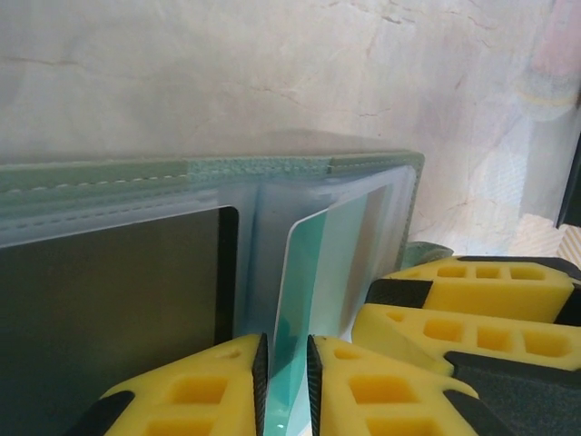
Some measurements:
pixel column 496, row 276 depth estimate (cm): 12.8
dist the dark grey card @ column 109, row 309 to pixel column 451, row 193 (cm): 16.4
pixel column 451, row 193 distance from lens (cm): 17.8
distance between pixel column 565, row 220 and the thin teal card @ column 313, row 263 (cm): 48.7
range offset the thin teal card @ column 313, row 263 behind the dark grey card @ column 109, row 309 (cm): 2.9
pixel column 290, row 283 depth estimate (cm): 9.1
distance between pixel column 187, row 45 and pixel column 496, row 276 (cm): 12.5
